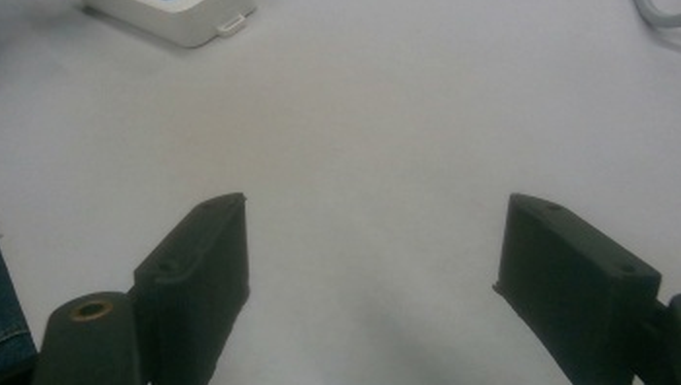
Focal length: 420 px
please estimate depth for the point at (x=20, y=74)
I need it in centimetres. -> About 30.6 cm.
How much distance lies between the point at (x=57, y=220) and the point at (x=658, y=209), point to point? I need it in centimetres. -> It's about 28.9 cm.
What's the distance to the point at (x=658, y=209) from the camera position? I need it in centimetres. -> Close to 18.6 cm.
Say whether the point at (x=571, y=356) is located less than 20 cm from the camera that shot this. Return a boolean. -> true
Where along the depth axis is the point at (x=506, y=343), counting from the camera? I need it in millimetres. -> The depth is 158 mm.
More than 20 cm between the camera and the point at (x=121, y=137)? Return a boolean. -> true
